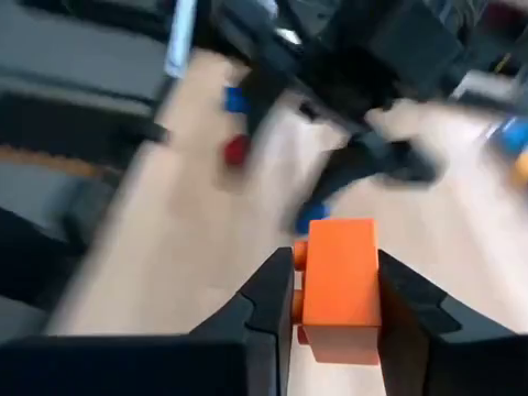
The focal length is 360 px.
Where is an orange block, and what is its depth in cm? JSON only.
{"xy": [342, 298], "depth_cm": 8.5}
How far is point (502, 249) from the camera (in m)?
0.442
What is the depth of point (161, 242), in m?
0.333
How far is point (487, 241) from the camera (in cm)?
44.7
